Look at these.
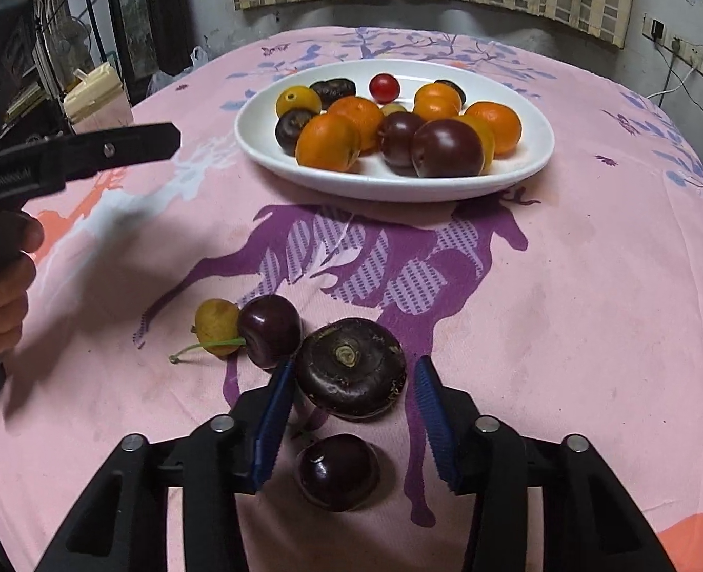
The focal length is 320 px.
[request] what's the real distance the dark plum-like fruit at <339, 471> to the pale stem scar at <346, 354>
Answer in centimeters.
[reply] 4.3
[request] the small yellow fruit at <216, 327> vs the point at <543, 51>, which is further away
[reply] point at <543, 51>
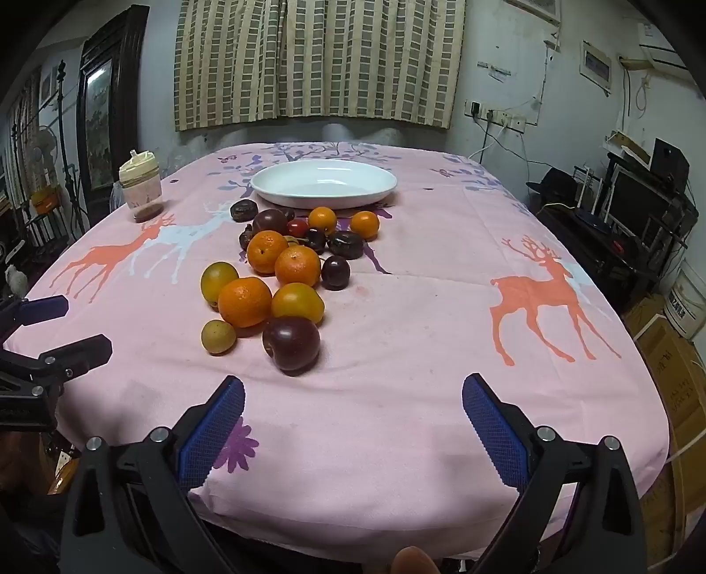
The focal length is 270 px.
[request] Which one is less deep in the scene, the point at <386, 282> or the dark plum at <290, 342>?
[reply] dark plum at <290, 342>
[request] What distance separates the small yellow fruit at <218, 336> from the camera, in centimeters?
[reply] 18.0
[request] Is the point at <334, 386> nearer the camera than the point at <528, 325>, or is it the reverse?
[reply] point at <334, 386>
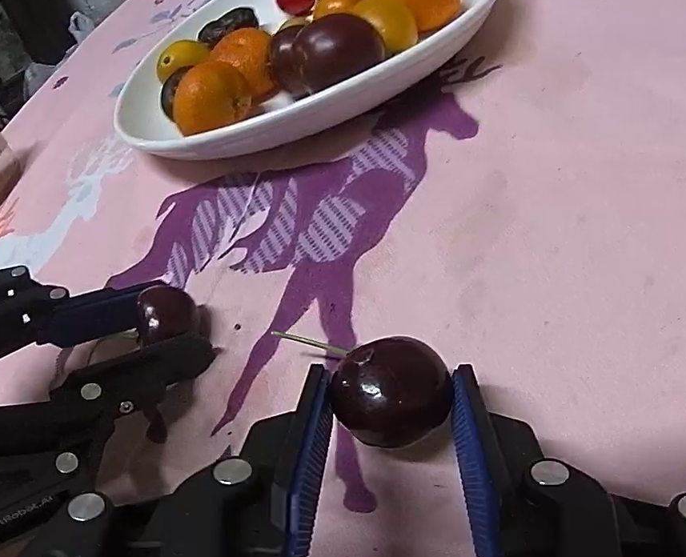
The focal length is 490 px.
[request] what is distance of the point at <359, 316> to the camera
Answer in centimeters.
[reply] 16.3
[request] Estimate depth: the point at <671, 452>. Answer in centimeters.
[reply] 9.7
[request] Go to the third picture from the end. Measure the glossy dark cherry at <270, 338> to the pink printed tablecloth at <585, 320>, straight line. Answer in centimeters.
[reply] 15.2
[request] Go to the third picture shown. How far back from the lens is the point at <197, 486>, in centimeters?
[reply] 7.7
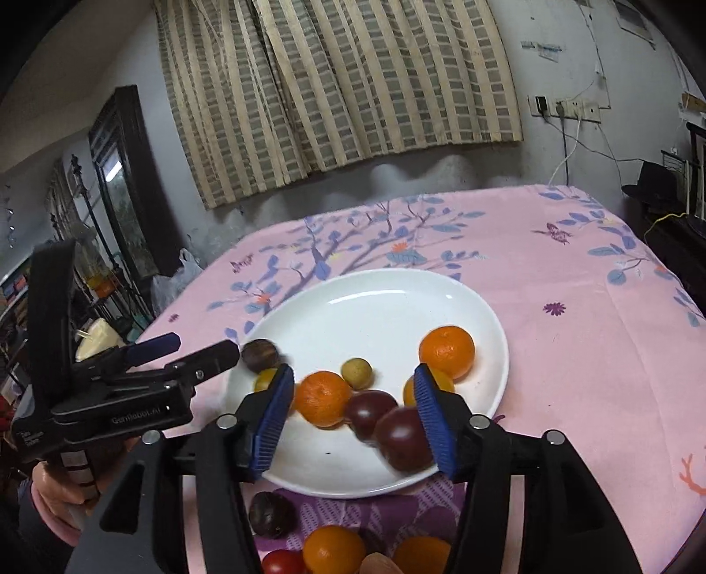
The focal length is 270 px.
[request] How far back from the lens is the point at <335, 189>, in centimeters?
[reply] 105.2
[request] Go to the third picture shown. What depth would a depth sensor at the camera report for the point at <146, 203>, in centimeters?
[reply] 25.7
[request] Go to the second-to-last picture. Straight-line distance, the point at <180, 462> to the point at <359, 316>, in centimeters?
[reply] 8.1
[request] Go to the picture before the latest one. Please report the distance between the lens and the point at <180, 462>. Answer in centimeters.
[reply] 15.6
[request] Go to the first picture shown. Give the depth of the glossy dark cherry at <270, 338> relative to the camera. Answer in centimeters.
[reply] 11.8
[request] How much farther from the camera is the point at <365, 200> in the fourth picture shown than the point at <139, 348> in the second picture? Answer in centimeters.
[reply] 87.8
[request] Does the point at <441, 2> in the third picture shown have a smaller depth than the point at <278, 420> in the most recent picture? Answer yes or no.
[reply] no
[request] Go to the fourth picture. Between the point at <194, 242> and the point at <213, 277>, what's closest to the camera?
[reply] point at <213, 277>
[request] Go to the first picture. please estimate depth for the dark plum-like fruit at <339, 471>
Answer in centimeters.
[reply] 8.7
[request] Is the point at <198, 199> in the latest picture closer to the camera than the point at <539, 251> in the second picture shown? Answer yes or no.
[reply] no
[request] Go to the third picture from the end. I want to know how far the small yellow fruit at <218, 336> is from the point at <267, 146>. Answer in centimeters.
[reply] 82.5
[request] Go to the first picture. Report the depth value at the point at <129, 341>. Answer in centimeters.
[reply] 14.3
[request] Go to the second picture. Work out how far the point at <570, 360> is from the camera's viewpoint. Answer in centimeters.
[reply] 19.2
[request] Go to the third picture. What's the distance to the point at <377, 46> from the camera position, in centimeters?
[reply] 18.8
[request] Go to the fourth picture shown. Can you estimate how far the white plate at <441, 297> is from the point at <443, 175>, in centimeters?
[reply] 83.5
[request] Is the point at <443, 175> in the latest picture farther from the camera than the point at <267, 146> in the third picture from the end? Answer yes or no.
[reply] yes
